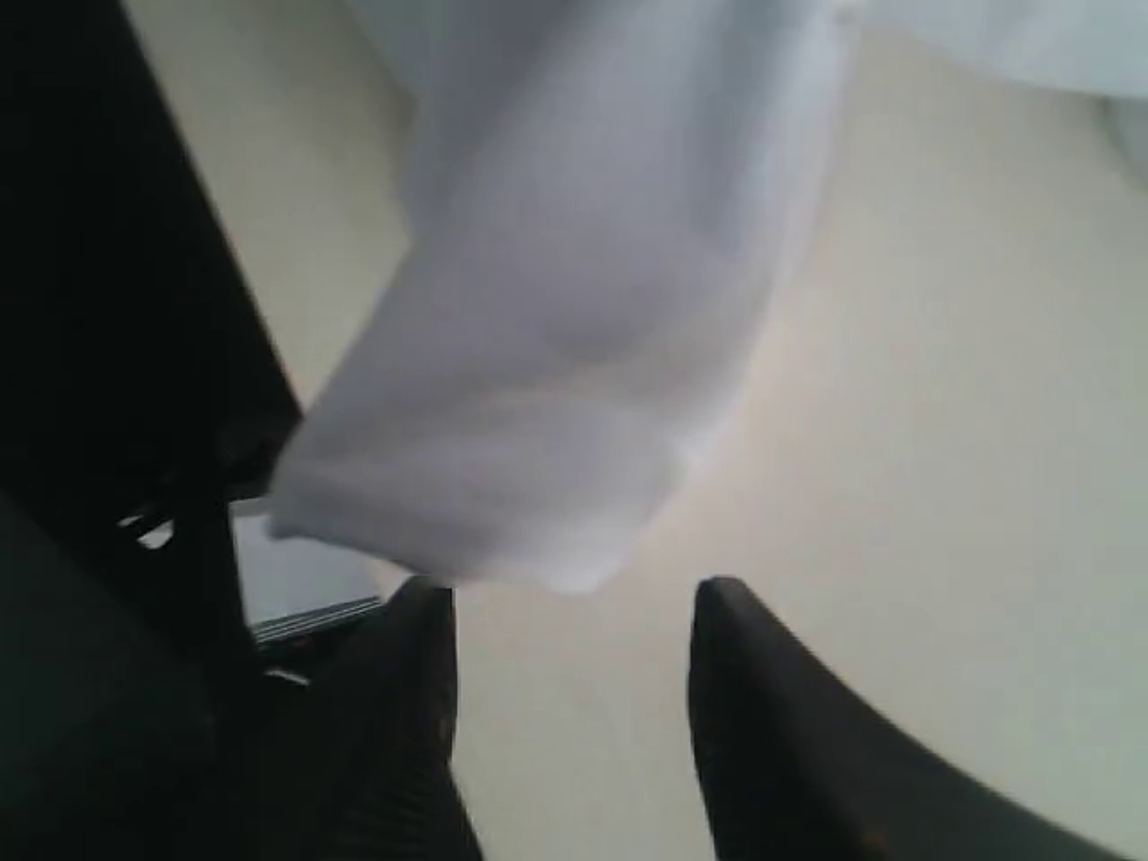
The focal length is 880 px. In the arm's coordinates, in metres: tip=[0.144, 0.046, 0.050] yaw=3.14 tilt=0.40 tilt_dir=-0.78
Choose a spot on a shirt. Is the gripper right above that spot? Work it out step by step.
Shirt: at (574, 341)
Spot straight below the gripper: (660, 521)
Gap right in the picture ≈ -0.016 m
Gap up in the picture ≈ 0.038 m
Picture right, in the arm's axes = (cos(yaw), sin(yaw)) = (cos(3.14), sin(3.14)) = (-1.000, 0.002)
Picture up, in the arm's axes = (-sin(yaw), cos(yaw)) = (-0.002, -1.000)
Move = gap right × picture right + gap up × picture up = -0.016 × (-1.000, 0.002) + 0.038 × (-0.002, -1.000) = (0.016, -0.038) m
Target = tip + move = (0.144, 0.046) + (0.016, -0.038) = (0.160, 0.008) m
Distance to move = √(0.016² + (-0.038)²) = 0.041 m
Lined up (within 0.02 m)? 0.041 ≥ 0.02, so no
